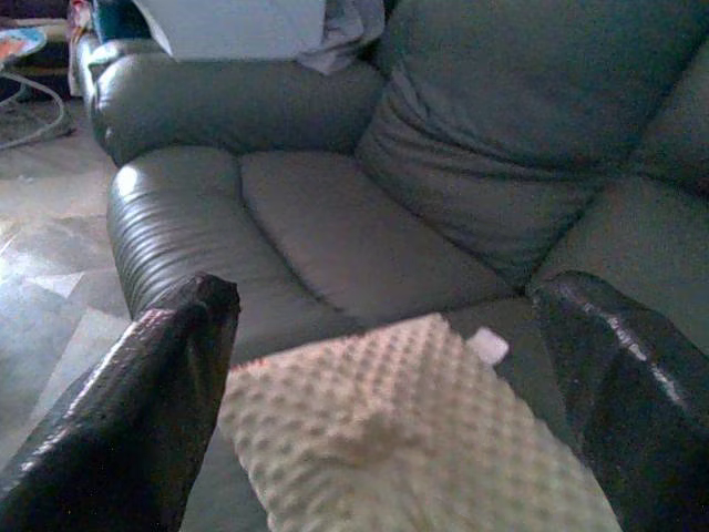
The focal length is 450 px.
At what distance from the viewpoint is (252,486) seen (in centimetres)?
36.5

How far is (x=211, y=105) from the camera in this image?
0.871m

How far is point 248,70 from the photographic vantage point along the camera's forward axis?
0.922 meters

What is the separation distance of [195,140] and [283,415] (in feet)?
2.208

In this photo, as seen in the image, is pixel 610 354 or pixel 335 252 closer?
pixel 610 354

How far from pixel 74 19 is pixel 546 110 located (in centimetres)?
181.8

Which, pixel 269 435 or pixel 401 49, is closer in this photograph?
pixel 269 435

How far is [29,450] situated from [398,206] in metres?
0.817

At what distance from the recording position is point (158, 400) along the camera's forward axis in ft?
0.207

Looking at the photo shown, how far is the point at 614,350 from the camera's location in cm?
7.3

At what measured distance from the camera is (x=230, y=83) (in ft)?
2.933

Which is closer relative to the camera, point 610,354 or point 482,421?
point 610,354

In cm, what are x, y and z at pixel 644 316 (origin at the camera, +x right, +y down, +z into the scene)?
(4.8, 1.0, 7.4)

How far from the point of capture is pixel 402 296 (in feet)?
2.087

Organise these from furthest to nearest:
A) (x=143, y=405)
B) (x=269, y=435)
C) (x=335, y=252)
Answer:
1. (x=335, y=252)
2. (x=269, y=435)
3. (x=143, y=405)

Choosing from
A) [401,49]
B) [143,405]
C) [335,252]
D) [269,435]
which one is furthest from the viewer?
[401,49]

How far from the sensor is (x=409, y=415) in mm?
372

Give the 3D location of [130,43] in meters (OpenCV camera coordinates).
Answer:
(-0.521, -0.495, 1.030)

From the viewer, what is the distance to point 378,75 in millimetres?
1042

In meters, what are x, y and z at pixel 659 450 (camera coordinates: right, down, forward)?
(0.043, 0.027, 0.064)

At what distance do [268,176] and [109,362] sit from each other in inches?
32.22

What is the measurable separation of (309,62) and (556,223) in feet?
2.065

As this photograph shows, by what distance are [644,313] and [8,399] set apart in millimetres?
1145
